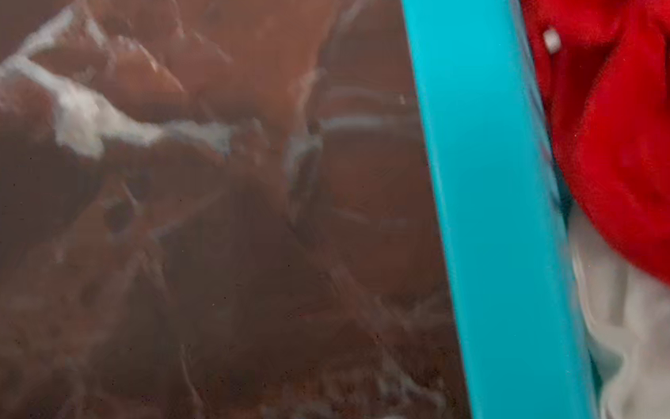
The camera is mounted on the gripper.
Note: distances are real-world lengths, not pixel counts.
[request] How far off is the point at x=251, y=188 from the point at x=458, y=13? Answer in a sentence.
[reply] The distance is about 128 mm.
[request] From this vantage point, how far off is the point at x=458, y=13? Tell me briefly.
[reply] 78 mm.
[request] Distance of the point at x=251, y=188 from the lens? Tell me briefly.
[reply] 196 mm or so.
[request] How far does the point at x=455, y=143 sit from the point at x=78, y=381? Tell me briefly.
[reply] About 173 mm.
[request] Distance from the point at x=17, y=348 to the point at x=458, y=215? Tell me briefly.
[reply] Around 185 mm.
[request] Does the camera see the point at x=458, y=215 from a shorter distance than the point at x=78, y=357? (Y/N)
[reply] Y.
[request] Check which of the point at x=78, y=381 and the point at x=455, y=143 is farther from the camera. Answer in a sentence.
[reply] The point at x=78, y=381 is further away.
